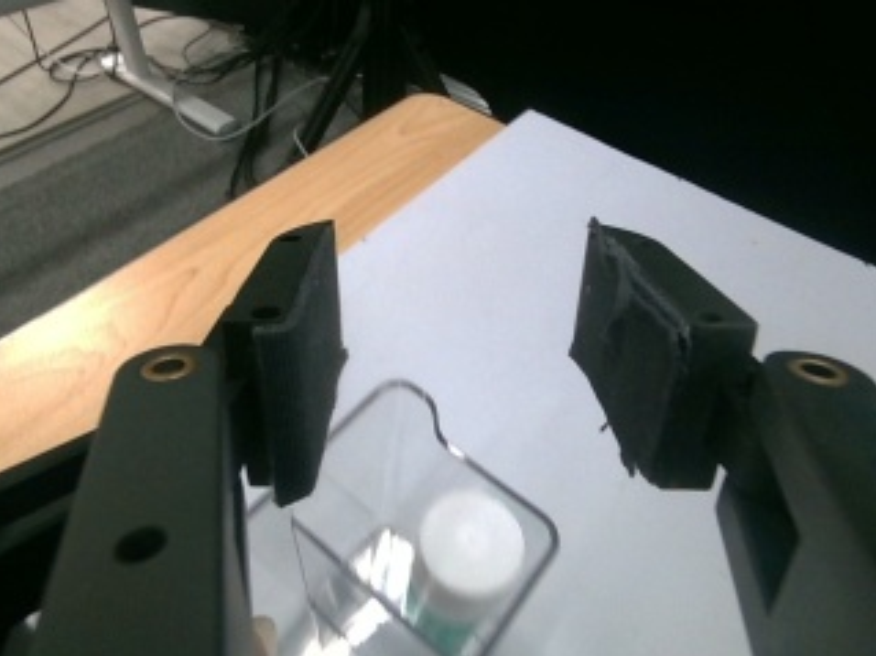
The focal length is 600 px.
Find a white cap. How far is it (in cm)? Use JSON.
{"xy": [470, 528], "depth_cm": 14.3}
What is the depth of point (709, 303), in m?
0.087
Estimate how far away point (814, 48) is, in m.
0.863
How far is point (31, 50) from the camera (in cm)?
163.7
